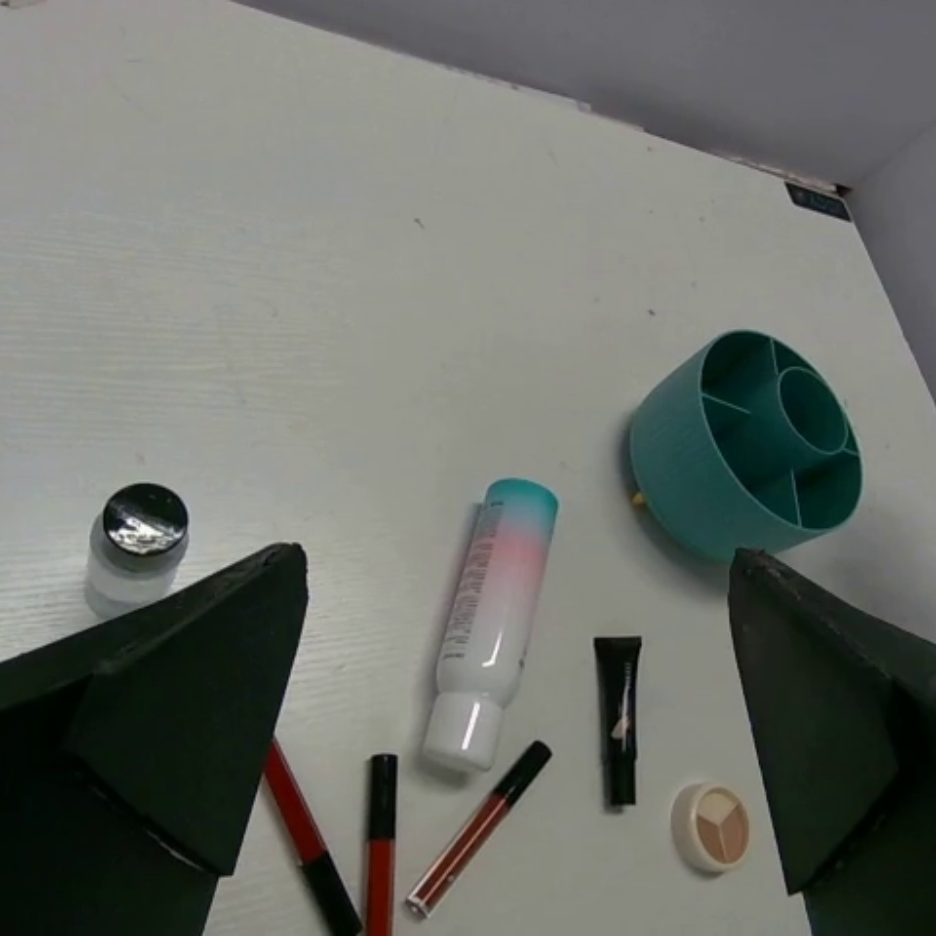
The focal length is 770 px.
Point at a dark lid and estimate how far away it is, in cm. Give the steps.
Location: (147, 515)
Endpoints: (145, 484), (145, 558)
Apparent size = 558 − 484 = 74 px
Actual size ≈ 2.9 cm
Distance from the camera = focal length × actual size ÷ apparent size = 770 × 2.9 ÷ 74 = 30.2 cm
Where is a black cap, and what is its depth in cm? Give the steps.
Location: (531, 761)
Endpoints: (504, 796), (546, 745)
Apparent size = √((546 − 504)² + (796 − 745)²) = 66 px
Actual size ≈ 3.6 cm
Distance from the camera = focal length × actual size ÷ apparent size = 770 × 3.6 ÷ 66 = 42.0 cm
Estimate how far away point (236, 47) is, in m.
0.520
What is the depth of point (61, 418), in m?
0.369
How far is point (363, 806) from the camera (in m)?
0.369
